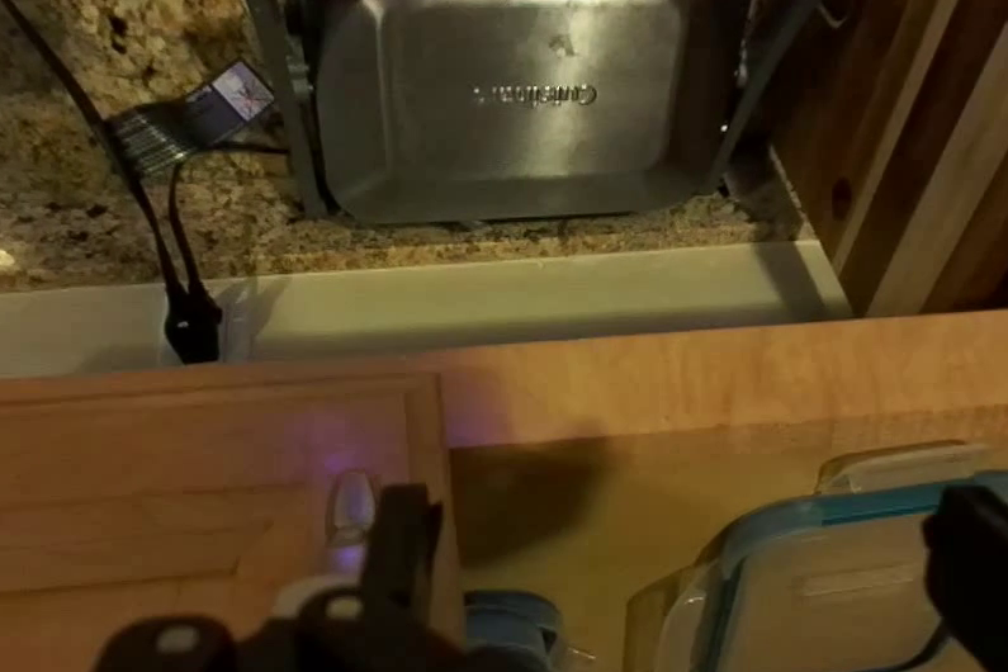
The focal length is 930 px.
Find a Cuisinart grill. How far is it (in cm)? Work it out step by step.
Location: (482, 103)
Edges: (278, 105), (755, 105)
Size in the image = 755 - 278 = 477 px
Actual size ≈ 32.3 cm
Depth = focal length * actual size / size in the image = 930 * 32.3 / 477 = 63.0 cm
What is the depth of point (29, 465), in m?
0.25
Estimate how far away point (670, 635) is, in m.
0.41
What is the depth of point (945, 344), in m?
0.31
